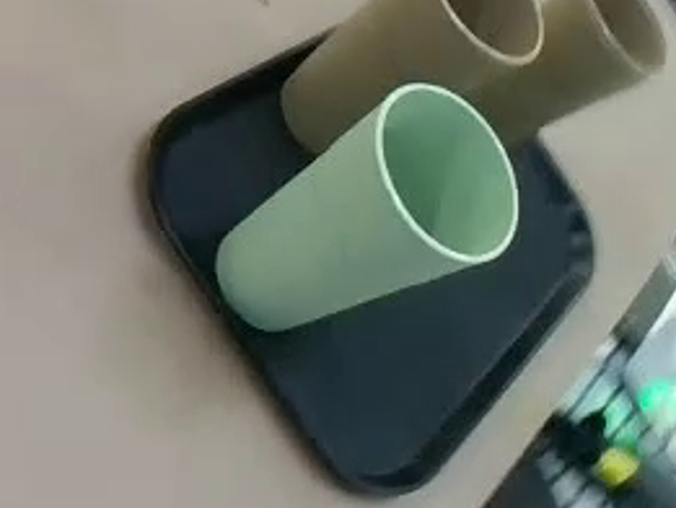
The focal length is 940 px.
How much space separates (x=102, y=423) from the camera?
45.1 centimetres

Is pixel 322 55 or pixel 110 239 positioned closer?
pixel 110 239

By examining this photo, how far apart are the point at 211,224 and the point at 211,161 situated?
0.128 ft

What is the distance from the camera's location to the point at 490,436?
60.6cm

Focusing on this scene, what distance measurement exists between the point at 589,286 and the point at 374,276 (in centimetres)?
34.2

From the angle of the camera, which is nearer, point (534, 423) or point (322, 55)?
point (322, 55)

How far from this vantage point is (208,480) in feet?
1.567

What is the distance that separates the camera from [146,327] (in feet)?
1.582

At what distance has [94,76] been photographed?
0.507m

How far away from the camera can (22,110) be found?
1.554 ft

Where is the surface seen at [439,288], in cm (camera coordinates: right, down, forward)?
(6.7, 2.3, 62.0)

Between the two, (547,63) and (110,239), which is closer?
(110,239)

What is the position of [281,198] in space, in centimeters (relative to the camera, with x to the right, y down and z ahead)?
(-2.8, -2.8, 46.9)

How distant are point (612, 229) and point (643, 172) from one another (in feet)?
0.317

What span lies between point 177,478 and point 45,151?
0.185m

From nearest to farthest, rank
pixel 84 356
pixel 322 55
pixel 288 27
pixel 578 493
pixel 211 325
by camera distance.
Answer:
pixel 84 356 < pixel 211 325 < pixel 322 55 < pixel 288 27 < pixel 578 493

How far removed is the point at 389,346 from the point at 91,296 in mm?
196

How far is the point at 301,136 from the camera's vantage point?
0.586m

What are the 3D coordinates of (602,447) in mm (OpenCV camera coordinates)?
(249, 181, 846)

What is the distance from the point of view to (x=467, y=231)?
1.507 ft

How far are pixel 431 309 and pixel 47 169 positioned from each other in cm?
26.5

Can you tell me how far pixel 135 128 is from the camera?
0.515m

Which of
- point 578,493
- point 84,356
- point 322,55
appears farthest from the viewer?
point 578,493
